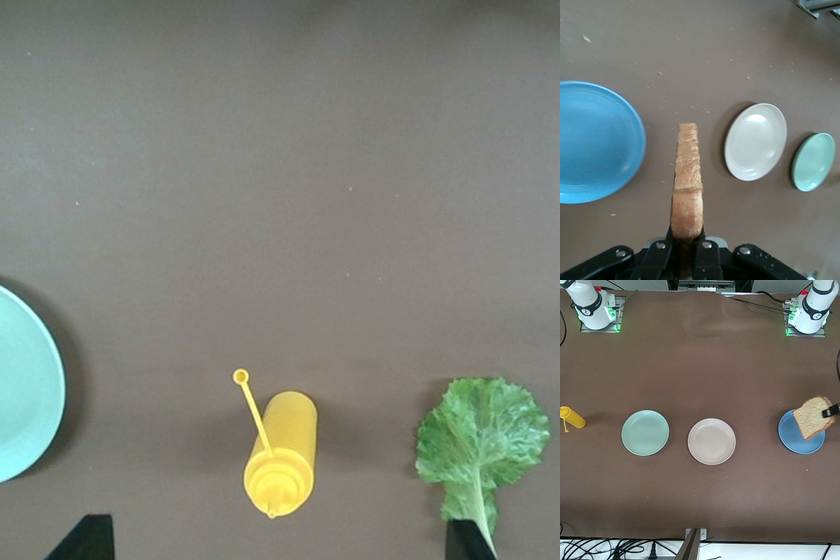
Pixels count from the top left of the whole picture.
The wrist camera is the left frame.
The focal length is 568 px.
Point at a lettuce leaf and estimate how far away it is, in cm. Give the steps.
Location: (482, 440)
Edges: (440, 511), (514, 384)
Apparent span = sqrt((514 - 440)^2 + (511 - 384)^2) = 147 px
Actual span: about 13.4 cm
Depth = focal length * actual span / apparent span = 568 * 13.4 / 147 = 51.8 cm
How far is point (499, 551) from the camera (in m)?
0.543
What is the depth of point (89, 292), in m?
0.505
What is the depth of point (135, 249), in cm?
49.8
